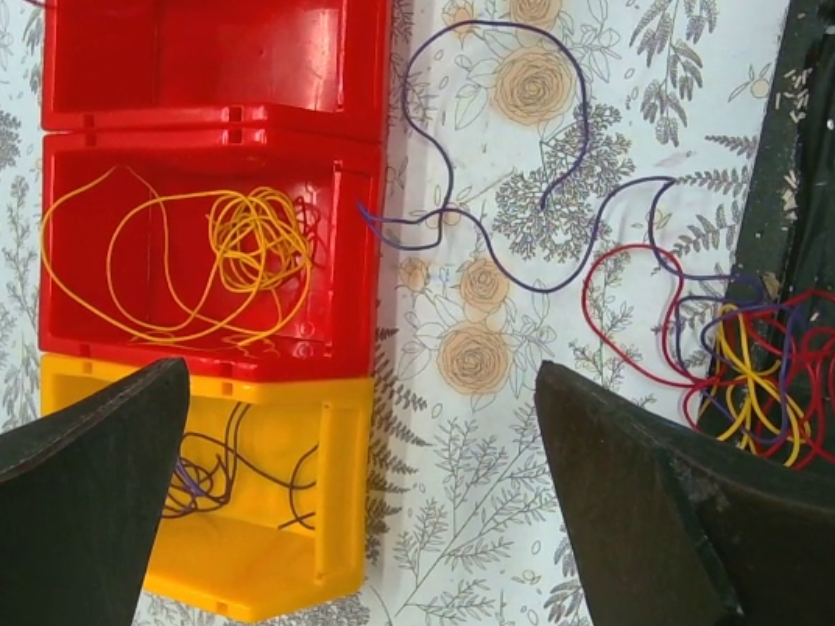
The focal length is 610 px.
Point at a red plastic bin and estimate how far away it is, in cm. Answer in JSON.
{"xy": [260, 27], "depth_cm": 36.6}
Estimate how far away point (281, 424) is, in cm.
37.2
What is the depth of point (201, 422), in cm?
39.2
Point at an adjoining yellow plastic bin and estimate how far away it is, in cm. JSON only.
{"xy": [226, 561], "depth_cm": 33.7}
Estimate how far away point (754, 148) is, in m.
0.283
